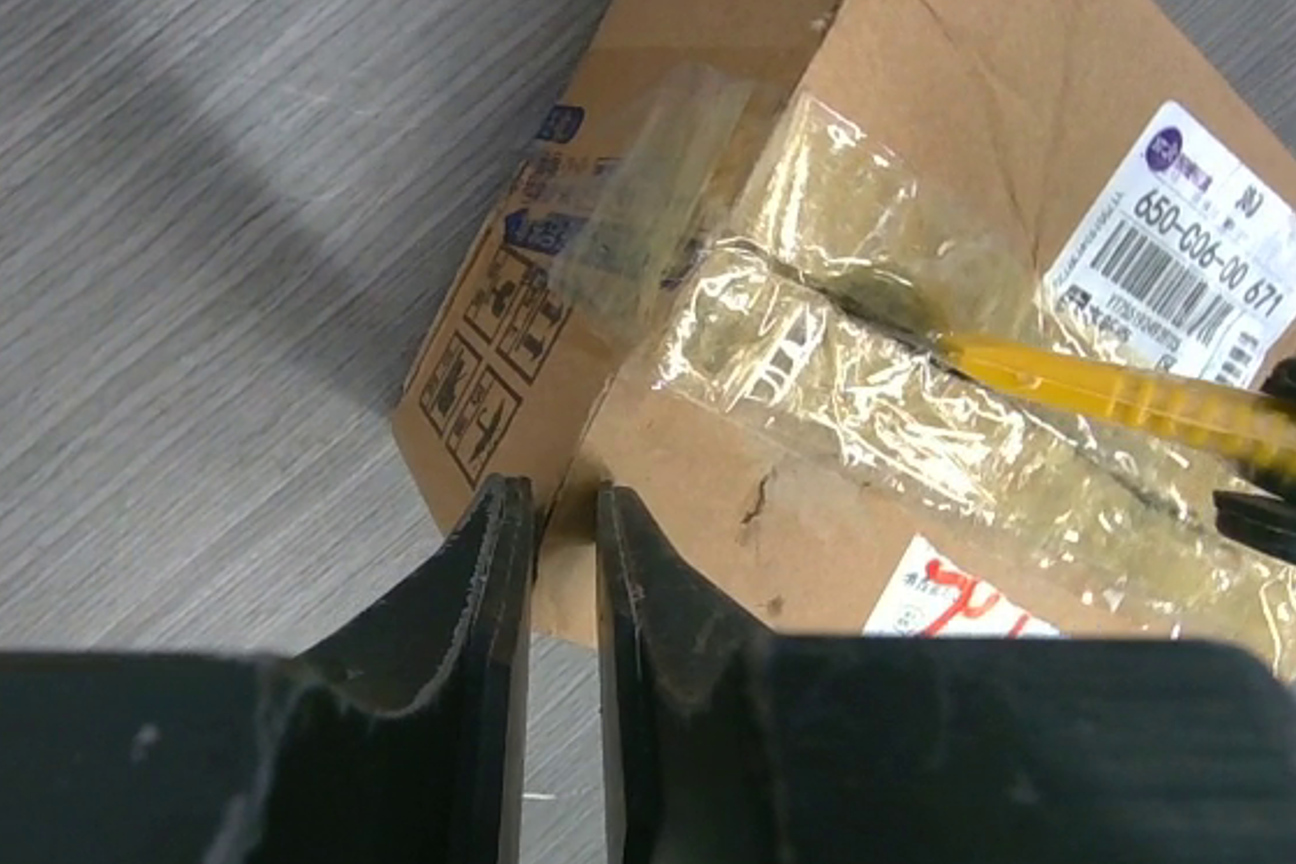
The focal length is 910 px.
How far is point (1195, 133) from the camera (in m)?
0.17
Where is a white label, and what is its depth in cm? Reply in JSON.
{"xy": [1188, 262], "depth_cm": 18.1}
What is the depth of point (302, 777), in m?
0.04
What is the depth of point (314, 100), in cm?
19.9
